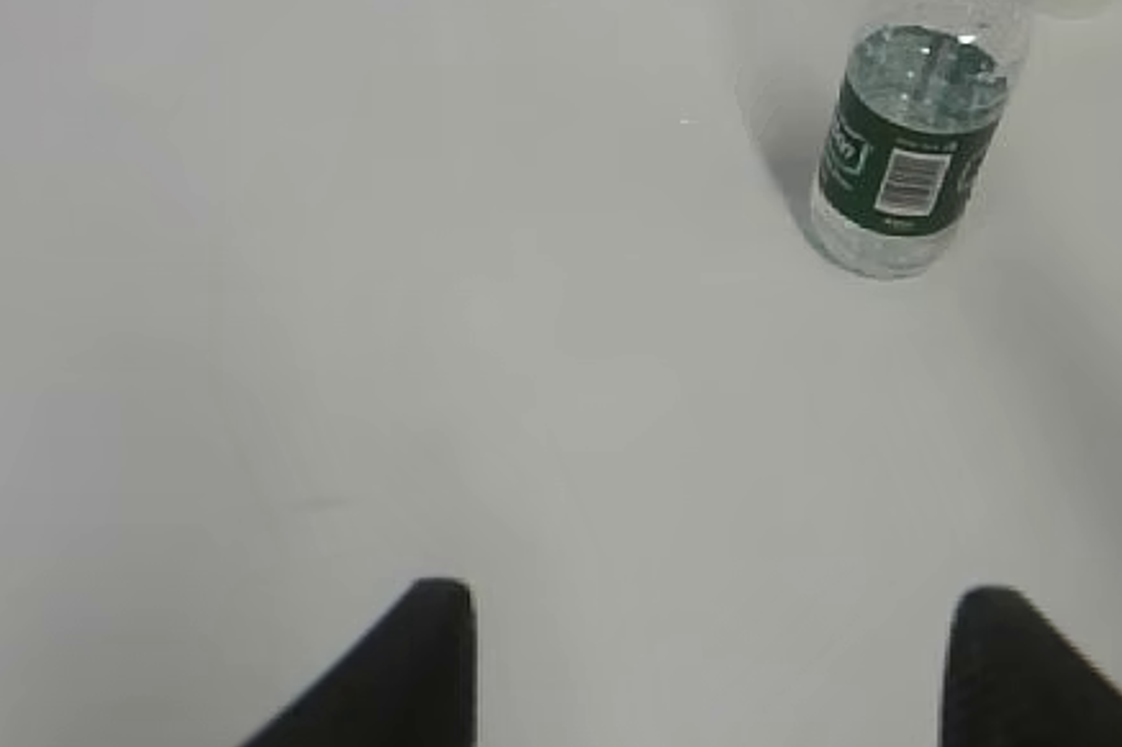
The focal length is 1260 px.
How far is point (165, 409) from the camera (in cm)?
40.3
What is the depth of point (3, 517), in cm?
37.3
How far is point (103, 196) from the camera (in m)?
0.46
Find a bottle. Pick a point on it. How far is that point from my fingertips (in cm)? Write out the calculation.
Where the fingertips would meet: at (730, 682), depth ~ 12.0 cm
Bottle: at (938, 55), depth ~ 38.5 cm
Ahead = object depth - fingertip depth = 38.5 - 12.0 = 26.5 cm
Right of the fingertips ~ 6.9 cm
Down from the fingertips ~ -11.3 cm
Total distance = sqrt(ahead**2 + right**2 + down**2) = sqrt(26.5**2 + 6.9**2 + (-11.3)**2) = 29.6 cm
